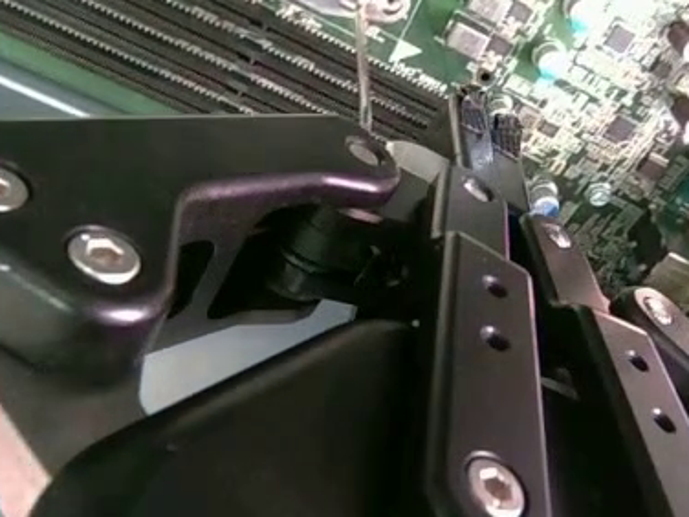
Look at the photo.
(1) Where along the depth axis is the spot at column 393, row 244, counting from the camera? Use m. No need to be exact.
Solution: Approximately 0.12 metres.
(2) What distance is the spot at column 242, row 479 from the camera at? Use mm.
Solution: Approximately 67 millimetres.
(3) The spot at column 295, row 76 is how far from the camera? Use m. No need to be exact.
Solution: Approximately 0.21 metres.
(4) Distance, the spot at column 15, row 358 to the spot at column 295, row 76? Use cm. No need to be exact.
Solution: Approximately 15 centimetres.
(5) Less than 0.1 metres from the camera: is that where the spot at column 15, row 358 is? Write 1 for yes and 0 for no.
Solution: 1
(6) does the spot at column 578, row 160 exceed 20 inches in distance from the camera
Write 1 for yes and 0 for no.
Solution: 0
